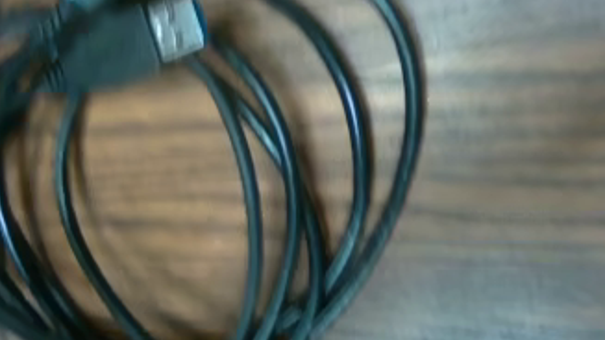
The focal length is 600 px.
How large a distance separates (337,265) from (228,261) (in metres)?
0.04

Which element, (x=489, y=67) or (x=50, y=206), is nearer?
(x=489, y=67)

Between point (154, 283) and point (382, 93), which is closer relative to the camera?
point (382, 93)

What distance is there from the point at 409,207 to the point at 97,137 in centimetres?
10.2

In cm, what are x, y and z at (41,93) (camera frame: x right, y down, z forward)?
(-8.4, -2.5, 19.7)

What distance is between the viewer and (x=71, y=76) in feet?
0.56

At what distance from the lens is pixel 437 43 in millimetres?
152

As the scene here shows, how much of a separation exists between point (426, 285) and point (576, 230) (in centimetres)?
4.2

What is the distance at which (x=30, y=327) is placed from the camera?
207mm

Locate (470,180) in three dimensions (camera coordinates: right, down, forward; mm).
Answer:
(44, 3, 155)

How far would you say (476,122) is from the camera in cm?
15.2

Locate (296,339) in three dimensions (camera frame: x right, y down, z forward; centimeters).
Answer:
(-0.2, 5.0, 17.7)

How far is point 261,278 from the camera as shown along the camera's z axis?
0.589 feet

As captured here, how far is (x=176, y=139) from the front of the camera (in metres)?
0.18

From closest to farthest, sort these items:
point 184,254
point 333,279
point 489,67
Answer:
1. point 489,67
2. point 333,279
3. point 184,254

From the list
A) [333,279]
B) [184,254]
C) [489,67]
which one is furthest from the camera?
[184,254]

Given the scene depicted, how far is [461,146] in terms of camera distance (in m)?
0.15

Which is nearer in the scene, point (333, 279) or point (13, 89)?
point (333, 279)

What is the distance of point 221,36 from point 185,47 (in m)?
0.02

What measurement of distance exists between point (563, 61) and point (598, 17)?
0.040 feet

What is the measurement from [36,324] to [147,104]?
0.293 ft

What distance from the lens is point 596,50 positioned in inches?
5.49

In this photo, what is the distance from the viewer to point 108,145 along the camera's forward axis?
0.636 ft
